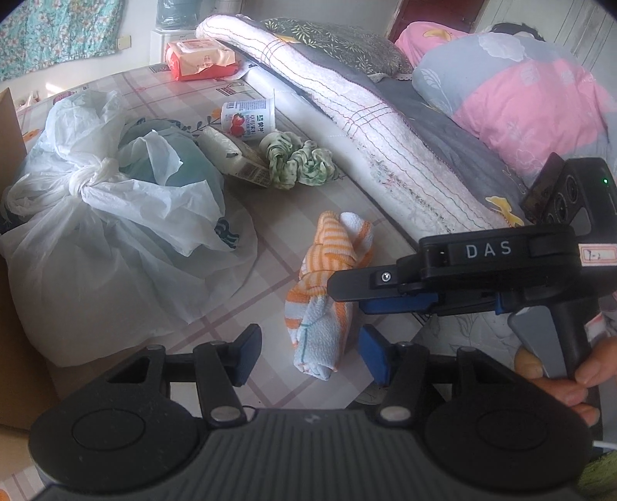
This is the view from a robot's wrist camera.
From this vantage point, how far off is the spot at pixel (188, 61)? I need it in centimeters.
It's 37.1 centimeters away.
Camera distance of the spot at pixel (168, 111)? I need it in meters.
Its depth is about 0.337 meters.
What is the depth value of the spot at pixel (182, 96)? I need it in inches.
Maybe 14.5 inches.
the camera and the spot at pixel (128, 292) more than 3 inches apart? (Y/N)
Y.
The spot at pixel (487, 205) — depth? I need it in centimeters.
Approximately 33.2 centimeters.
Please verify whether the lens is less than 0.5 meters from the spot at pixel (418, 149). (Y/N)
Y.
